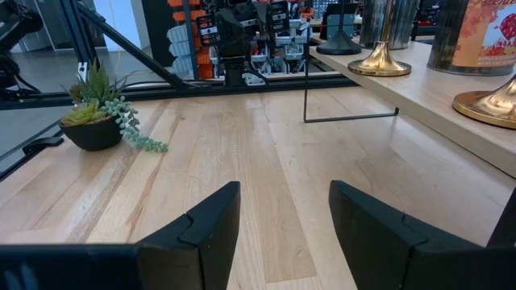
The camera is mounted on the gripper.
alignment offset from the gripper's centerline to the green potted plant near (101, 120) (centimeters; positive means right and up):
[-27.7, -5.3]
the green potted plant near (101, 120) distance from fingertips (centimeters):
43.3
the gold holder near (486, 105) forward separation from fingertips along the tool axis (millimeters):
76
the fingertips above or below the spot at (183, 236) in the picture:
above
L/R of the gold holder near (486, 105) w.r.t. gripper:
right
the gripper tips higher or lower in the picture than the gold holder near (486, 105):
lower
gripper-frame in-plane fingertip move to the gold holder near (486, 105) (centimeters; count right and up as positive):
[14.0, 2.2]
